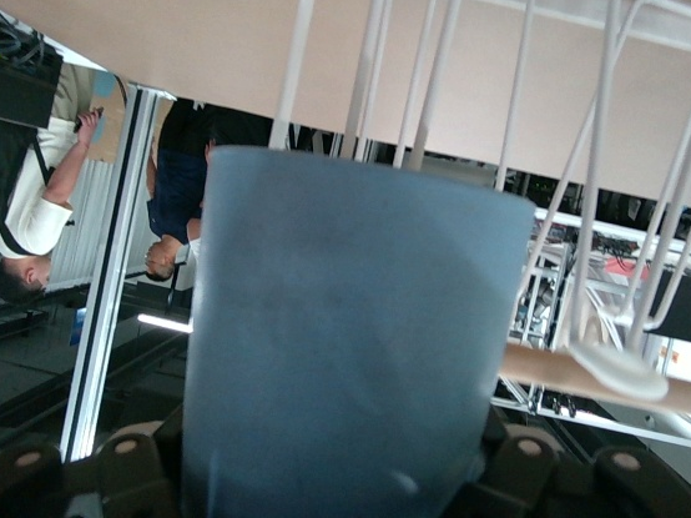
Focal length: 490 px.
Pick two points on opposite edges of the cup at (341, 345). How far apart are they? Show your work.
True span ≈ 6.7 cm
Edges: (193, 328), (499, 365)
Apparent span = √((499 - 193)² + (365 - 328)²) = 308 px
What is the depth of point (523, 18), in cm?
28.1
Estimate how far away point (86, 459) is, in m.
0.111
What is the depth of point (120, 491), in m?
0.089
